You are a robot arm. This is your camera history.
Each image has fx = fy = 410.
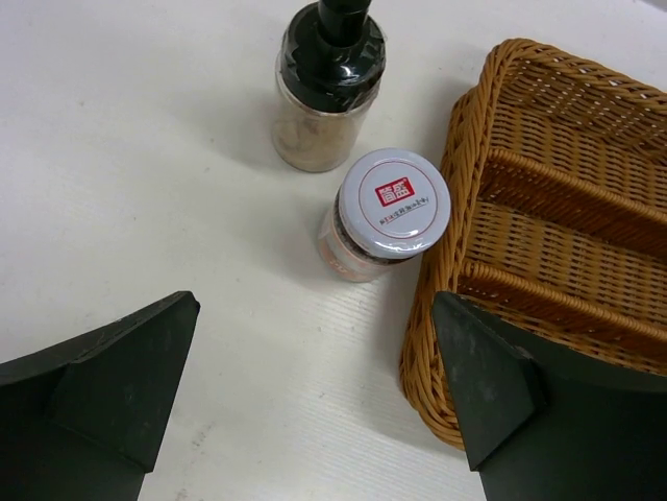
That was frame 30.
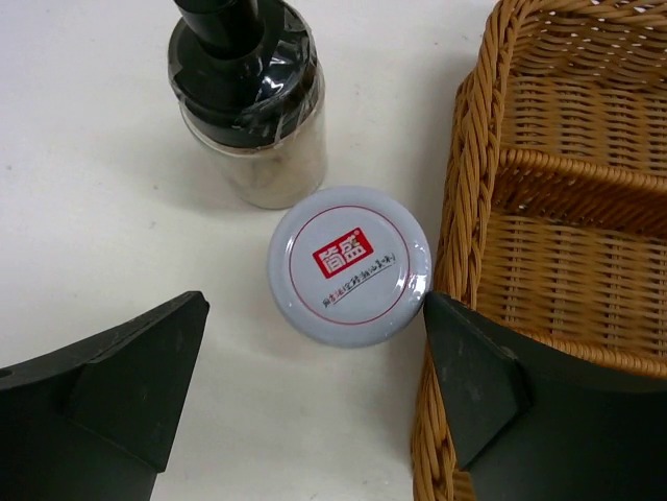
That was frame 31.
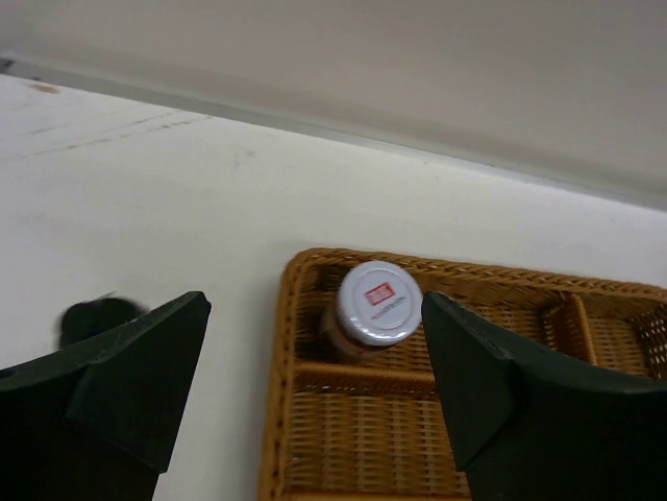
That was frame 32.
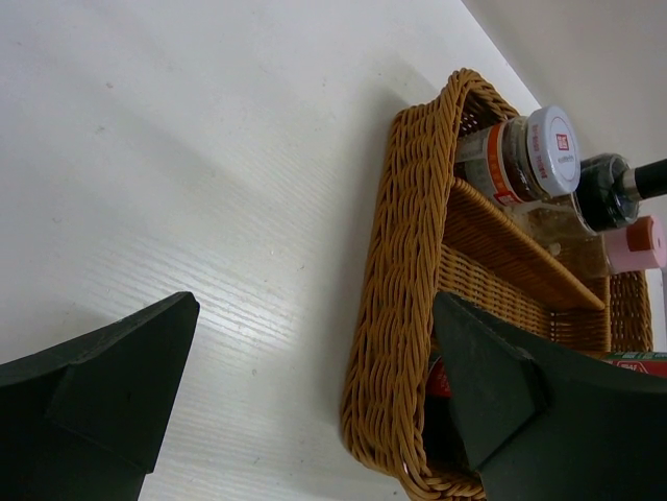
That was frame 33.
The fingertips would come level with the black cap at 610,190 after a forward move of 14cm.
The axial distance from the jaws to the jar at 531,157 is 13cm.
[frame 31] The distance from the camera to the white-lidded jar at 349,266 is 15cm.
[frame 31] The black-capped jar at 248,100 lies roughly 8cm from the fingertips.
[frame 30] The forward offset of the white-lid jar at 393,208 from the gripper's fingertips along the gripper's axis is 8cm.
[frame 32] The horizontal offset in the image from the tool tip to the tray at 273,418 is 3cm to the left.
